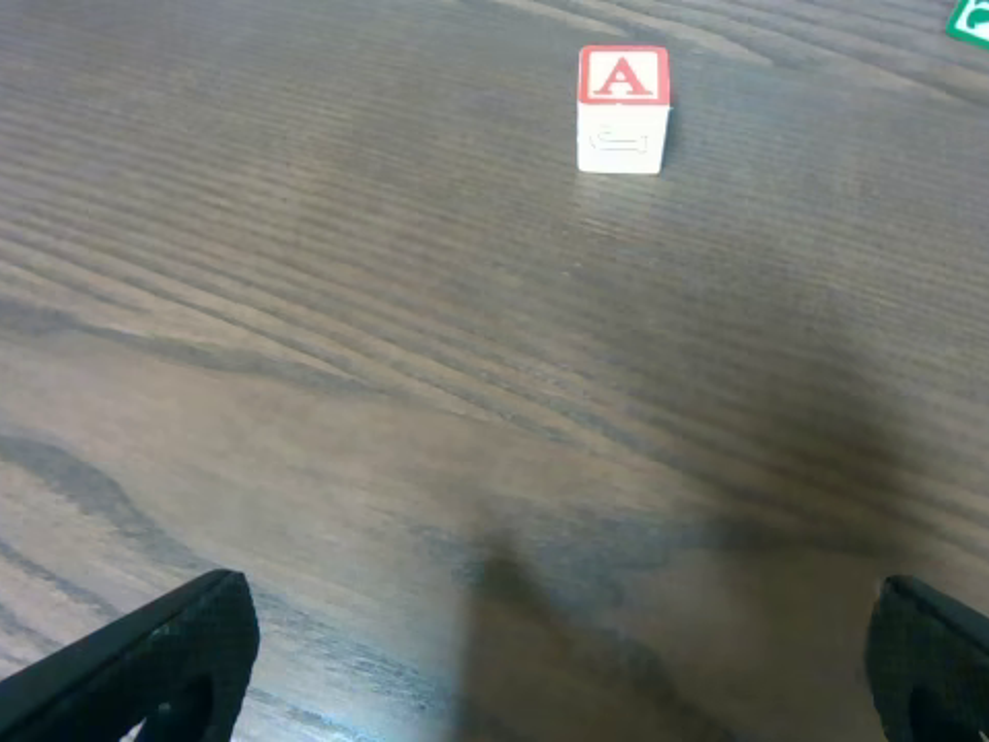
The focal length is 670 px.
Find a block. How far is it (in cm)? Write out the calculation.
Position in the image: (621, 71)
Opposite edges: (623, 46), (623, 172)
Size in the image = 172 - 46 = 126 px
Physical size ≈ 4.1 cm
Depth = focal length * physical size / size in the image = 670 * 4.1 / 126 = 21.8 cm
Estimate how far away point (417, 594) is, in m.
0.176
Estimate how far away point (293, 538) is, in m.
0.184
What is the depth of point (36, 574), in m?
0.181
